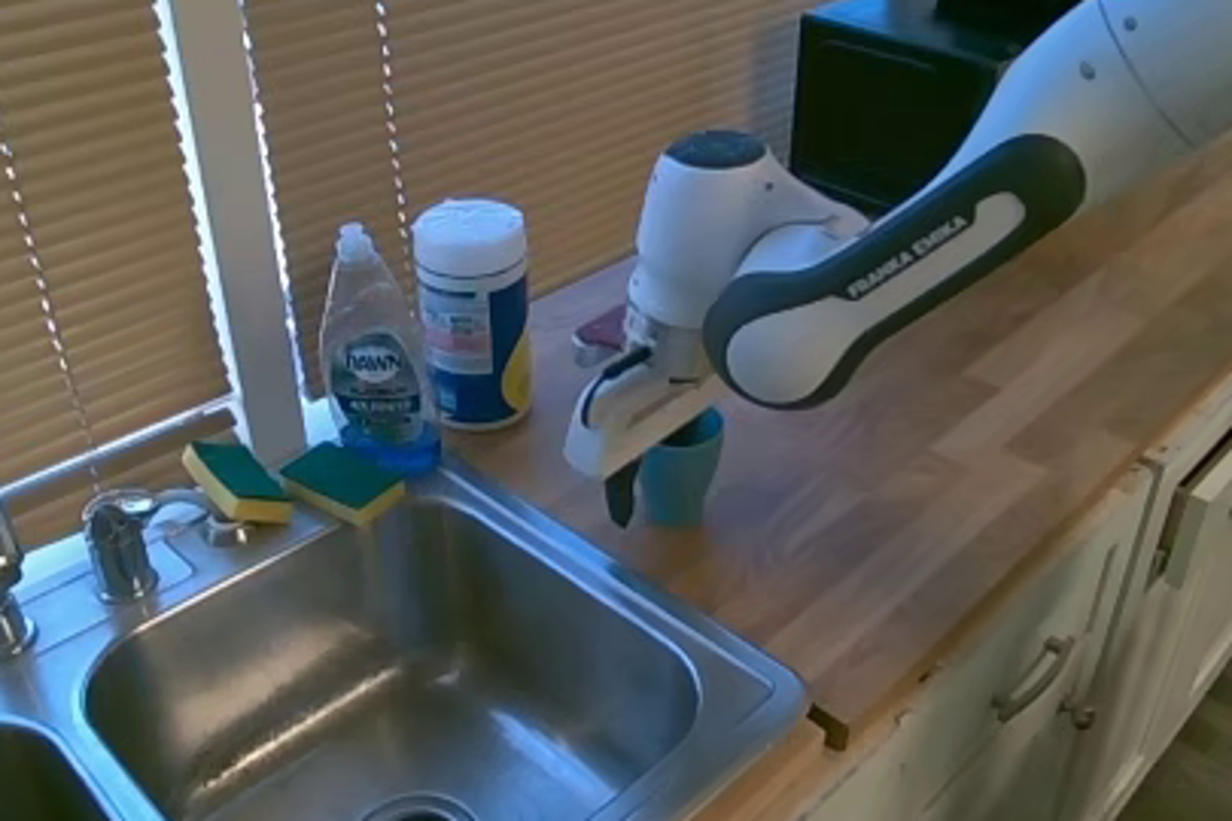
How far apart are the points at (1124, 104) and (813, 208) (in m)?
0.218
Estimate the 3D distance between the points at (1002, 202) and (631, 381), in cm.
31.3
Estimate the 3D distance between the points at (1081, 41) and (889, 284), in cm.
17.4
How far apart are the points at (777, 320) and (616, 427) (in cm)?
18.7
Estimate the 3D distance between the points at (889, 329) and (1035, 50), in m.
0.187
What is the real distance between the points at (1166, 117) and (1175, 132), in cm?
1.3
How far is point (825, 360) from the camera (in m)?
0.770
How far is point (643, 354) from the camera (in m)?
0.917
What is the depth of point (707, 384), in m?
0.994
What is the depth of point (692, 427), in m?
1.030
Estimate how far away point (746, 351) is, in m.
0.780
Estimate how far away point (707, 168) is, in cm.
83.0
